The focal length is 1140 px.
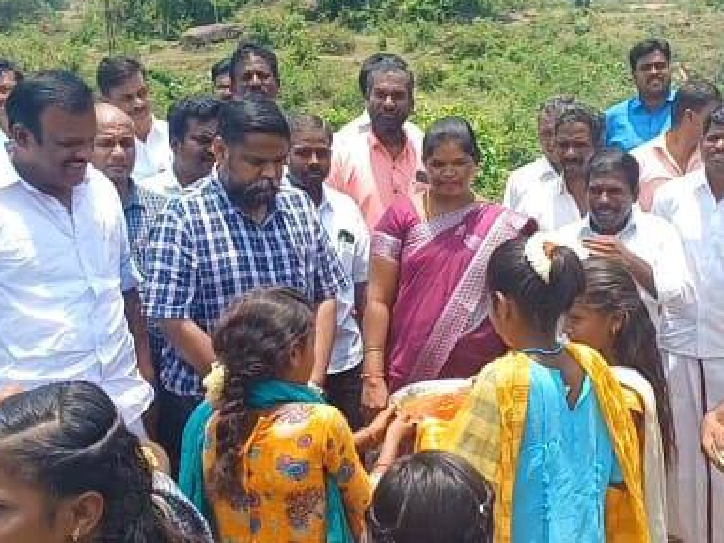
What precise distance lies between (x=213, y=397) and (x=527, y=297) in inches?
29.9

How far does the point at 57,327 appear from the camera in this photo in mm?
3235

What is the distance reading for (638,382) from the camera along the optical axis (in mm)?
3006

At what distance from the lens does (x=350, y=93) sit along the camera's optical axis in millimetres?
23624

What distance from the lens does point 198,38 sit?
1305 inches

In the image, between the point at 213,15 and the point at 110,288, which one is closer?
the point at 110,288

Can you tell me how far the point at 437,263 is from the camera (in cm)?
383

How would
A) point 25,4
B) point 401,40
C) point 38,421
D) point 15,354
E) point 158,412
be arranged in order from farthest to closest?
point 25,4
point 401,40
point 158,412
point 15,354
point 38,421

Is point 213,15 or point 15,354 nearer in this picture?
point 15,354

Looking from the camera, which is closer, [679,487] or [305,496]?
[305,496]

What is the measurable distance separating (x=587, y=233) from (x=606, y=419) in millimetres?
1664

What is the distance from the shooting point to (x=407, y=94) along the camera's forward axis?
5.03 meters

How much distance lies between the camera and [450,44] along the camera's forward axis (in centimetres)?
2932

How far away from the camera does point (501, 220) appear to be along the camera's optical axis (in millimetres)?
3842

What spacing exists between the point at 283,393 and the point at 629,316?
1.19 metres

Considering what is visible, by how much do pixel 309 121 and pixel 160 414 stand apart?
1.34m

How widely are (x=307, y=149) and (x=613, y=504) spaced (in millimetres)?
2128

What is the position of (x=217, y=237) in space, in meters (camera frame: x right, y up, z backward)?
(-0.44, 0.10, -3.50)

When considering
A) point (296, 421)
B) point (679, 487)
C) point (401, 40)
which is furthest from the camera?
point (401, 40)

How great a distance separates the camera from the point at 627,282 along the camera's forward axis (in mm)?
3273

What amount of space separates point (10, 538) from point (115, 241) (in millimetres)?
1804

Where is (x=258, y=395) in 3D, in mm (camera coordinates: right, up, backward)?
(-235, -283, -2607)

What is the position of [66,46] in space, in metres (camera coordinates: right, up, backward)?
(-8.17, 6.26, -32.11)
